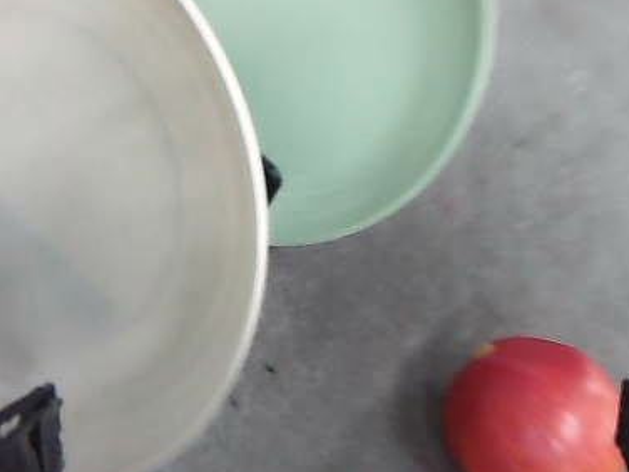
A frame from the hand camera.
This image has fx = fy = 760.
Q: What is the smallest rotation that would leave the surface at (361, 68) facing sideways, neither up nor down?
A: 33 deg
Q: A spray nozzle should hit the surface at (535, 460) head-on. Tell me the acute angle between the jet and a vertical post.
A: 49 deg
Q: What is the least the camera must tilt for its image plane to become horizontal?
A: 38 deg
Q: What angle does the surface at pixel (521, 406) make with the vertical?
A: 58 deg
